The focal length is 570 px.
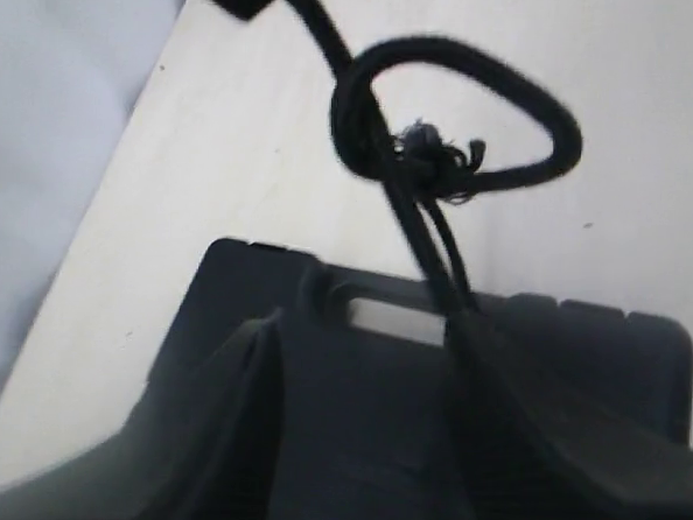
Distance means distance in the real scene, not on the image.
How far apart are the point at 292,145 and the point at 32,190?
205 millimetres

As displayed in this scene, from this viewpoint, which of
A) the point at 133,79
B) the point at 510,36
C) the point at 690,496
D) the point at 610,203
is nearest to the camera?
the point at 690,496

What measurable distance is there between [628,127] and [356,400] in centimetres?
25.5

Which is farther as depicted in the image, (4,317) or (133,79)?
(133,79)

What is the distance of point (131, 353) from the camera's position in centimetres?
41.1

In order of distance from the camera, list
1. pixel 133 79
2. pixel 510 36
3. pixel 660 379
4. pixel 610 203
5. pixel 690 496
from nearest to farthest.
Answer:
1. pixel 690 496
2. pixel 660 379
3. pixel 610 203
4. pixel 510 36
5. pixel 133 79

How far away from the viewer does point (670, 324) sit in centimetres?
25.3

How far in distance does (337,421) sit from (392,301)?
8.0 centimetres

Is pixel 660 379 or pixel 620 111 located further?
pixel 620 111

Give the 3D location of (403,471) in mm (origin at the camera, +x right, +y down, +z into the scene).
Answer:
(25, 93, 259)

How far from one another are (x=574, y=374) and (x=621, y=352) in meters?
0.022

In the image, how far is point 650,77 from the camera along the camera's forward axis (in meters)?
0.386

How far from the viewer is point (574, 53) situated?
41.6cm

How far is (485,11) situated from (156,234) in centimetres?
32.2

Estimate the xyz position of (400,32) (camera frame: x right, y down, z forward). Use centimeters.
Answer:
(4.6, -19.5, 48.3)

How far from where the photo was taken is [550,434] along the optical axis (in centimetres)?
7.1

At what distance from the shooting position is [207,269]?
0.349 meters

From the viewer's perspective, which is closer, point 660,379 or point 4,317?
point 660,379

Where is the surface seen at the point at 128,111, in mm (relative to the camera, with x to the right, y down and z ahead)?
(-205, -140, 541)

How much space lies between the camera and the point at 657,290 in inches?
12.62

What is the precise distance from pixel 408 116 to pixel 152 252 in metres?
0.225

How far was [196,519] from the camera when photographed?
65mm

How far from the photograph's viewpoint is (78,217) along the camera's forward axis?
0.497 m
